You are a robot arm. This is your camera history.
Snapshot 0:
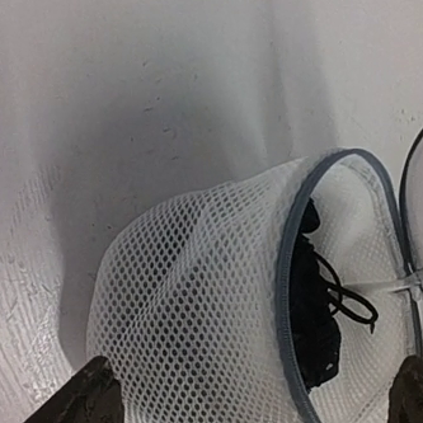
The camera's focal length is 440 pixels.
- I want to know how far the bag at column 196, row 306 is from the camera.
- 0.153 m.
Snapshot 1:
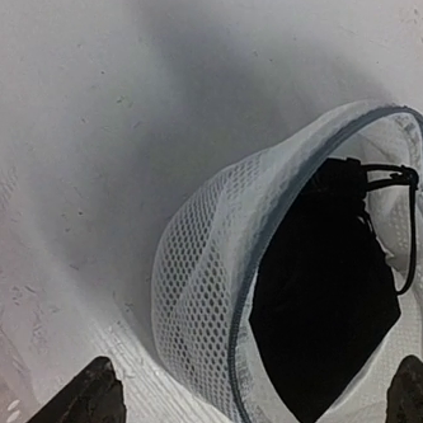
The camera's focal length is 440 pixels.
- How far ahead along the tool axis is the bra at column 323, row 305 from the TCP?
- 0.095 m.
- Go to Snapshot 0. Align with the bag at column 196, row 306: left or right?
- Left.
